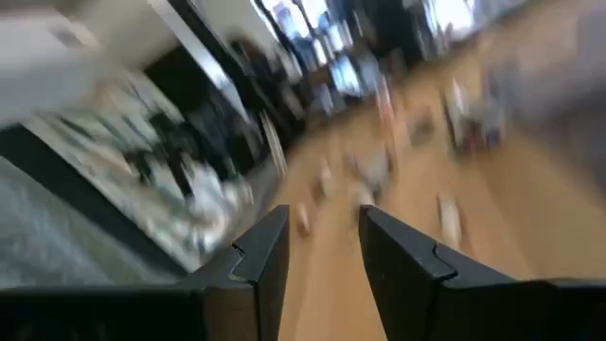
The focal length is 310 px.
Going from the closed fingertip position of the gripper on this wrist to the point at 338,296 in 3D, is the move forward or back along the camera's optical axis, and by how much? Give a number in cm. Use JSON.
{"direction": "forward", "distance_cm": 20.6}

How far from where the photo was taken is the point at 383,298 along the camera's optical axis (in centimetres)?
9.1

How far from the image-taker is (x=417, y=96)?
1.793ft

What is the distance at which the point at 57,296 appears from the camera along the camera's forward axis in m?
0.03

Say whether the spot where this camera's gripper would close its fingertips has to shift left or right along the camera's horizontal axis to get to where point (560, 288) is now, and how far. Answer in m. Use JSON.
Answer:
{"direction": "right", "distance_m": 0.021}

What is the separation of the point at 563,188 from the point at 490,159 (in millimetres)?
81

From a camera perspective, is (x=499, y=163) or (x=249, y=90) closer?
(x=499, y=163)

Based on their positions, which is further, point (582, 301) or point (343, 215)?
point (343, 215)

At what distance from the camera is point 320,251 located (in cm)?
39.1

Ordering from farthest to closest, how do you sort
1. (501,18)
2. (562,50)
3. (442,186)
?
(501,18), (562,50), (442,186)

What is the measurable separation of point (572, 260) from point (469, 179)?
0.13 m

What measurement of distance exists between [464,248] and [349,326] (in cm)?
12.3

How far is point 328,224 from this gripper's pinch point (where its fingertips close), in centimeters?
32.4

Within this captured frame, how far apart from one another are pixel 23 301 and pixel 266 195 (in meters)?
0.63

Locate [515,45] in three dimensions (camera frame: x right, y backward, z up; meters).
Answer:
(0.323, -0.461, 0.187)

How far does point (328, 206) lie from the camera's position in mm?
462

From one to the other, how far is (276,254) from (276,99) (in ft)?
2.71

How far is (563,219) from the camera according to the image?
9.03 inches

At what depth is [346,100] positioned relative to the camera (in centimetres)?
78.5

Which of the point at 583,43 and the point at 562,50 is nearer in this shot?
the point at 583,43

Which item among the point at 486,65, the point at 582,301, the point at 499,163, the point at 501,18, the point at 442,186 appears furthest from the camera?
the point at 501,18

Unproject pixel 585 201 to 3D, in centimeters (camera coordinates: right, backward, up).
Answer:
(21.3, -22.9, -2.3)

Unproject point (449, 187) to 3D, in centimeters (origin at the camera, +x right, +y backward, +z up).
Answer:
(15.9, -33.2, -1.8)

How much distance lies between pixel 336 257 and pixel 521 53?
1.273 ft

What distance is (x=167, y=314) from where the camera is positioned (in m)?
0.04

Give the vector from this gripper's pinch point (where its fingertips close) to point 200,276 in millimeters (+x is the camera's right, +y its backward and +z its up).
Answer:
(-31, 48, -2)

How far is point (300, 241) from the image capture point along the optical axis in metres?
0.44
